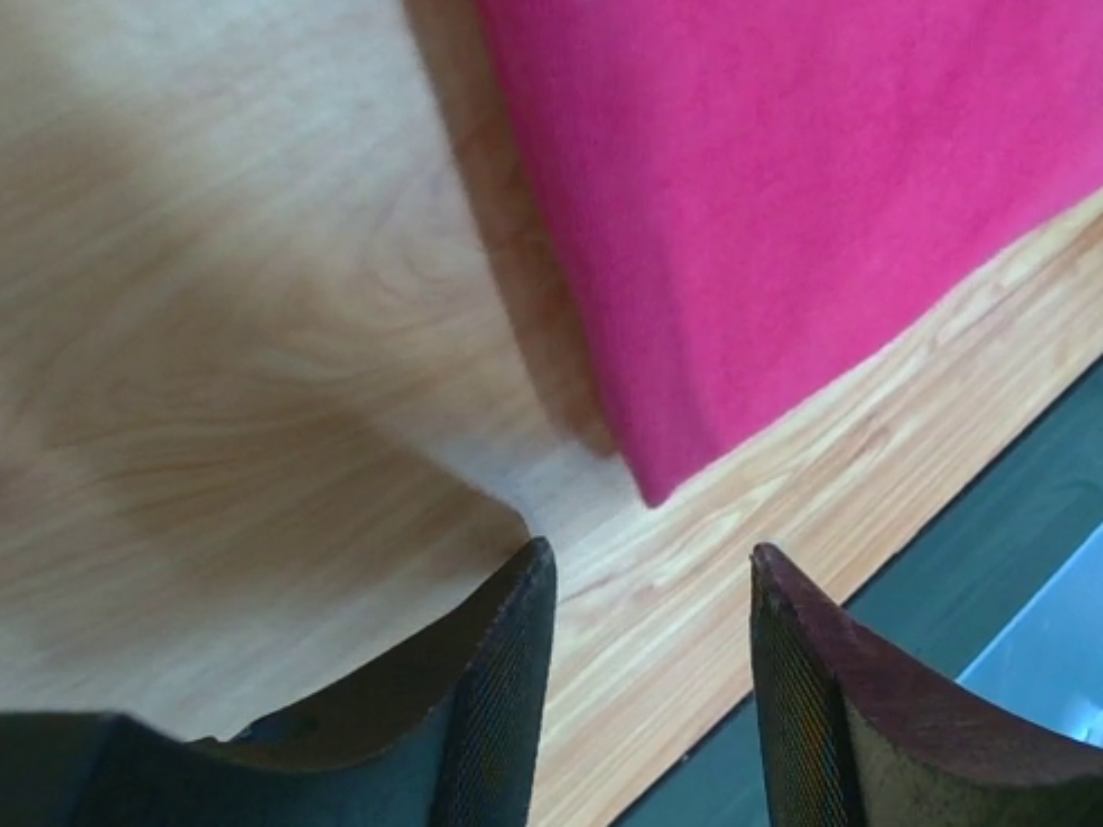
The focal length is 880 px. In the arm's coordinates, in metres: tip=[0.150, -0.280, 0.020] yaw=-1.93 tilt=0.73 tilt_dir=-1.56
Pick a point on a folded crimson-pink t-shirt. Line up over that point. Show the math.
Folded crimson-pink t-shirt: pixel (866, 133)
Where the gripper would land: (595, 527)
Offset right in the picture ≈ 0.041 m
Offset up in the picture ≈ 0.067 m
Picture right, in the arm's axes = (cos(yaw), sin(yaw)) = (cos(-1.93), sin(-1.93)) = (-0.352, -0.936)
Picture up, in the arm's axes = (-sin(yaw), cos(yaw)) = (0.936, -0.352)
Move = offset right * picture right + offset up * picture up = 0.041 * (-0.352, -0.936) + 0.067 * (0.936, -0.352) = (0.048, -0.062) m
Goal = tip + move = (0.150, -0.280) + (0.048, -0.062) = (0.198, -0.342) m
Length of the move = sqrt(0.048^2 + (-0.062)^2) = 0.078 m
Lined up before the move (within 0.02 m)? 0.078 >= 0.02, so no
